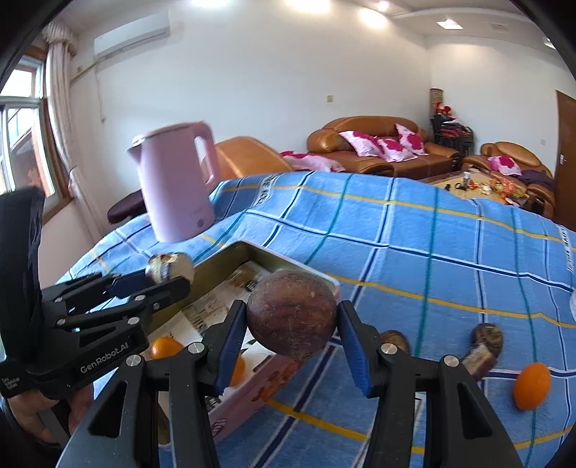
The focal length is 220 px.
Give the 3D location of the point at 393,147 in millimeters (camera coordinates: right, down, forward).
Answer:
(1139, -1110, 2064)

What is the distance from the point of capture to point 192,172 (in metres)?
0.36

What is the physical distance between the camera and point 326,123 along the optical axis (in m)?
2.33

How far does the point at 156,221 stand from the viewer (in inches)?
14.65

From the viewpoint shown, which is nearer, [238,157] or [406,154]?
[238,157]

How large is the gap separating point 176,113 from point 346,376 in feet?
7.55

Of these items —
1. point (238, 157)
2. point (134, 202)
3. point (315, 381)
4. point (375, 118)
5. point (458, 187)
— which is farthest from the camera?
point (375, 118)

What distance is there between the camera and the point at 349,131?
206.4cm

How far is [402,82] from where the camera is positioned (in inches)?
94.98

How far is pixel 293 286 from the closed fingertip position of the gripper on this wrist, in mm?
28

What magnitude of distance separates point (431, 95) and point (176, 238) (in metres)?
4.66

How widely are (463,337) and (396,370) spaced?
17.3cm

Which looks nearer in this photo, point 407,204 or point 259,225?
point 407,204

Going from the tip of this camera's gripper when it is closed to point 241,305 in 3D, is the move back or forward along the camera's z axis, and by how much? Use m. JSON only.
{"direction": "back", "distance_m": 0.019}

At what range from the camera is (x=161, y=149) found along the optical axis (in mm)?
297

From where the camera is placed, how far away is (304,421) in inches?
5.08

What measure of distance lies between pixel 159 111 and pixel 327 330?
2306 mm

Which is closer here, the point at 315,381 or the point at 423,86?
the point at 315,381

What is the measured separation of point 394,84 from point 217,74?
8.382 feet

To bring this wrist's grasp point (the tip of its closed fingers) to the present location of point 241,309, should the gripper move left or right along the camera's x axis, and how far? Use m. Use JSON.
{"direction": "left", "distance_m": 0.026}

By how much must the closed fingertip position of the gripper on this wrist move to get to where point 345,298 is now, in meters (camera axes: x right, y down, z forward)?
(0.058, 0.018, 0.100)

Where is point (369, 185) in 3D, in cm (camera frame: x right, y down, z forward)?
(13.2, -10.3, 33.9)

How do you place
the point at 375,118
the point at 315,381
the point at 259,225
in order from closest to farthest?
1. the point at 315,381
2. the point at 259,225
3. the point at 375,118

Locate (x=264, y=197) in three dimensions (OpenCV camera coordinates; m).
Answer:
(-0.049, -0.097, 0.415)

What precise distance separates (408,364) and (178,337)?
22.3cm

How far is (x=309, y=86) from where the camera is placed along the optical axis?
6.645ft

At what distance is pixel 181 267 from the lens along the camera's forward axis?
0.529 feet
